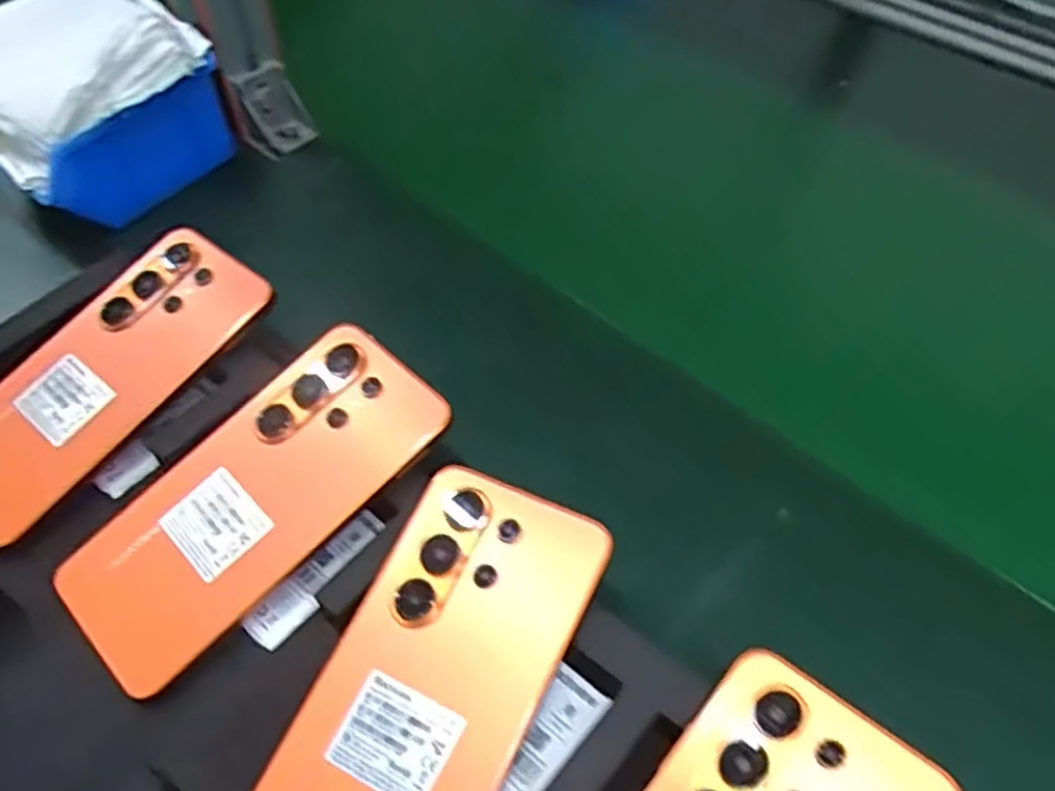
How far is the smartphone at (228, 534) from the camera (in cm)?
33.1
